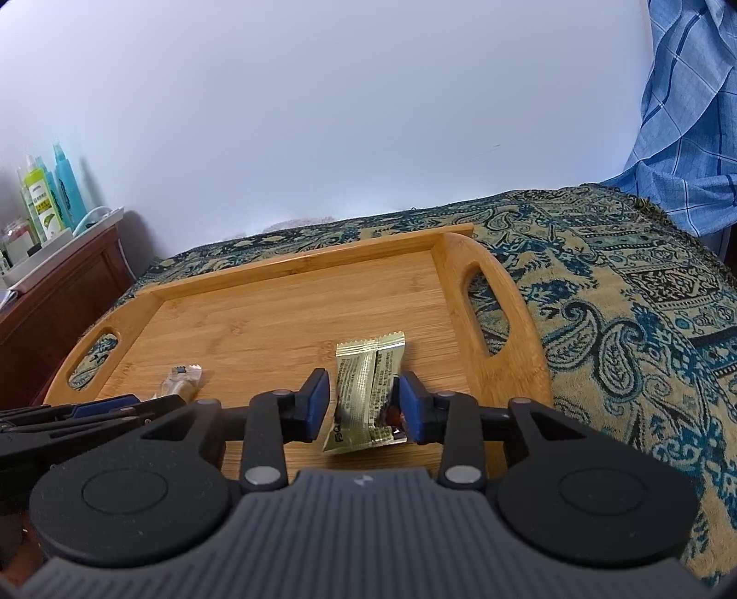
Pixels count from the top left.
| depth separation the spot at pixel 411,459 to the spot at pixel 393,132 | 35 cm |
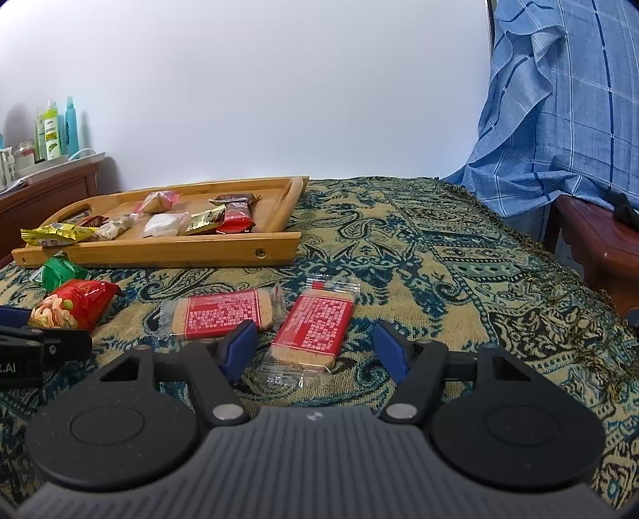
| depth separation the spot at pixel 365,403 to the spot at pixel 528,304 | 6 cm |
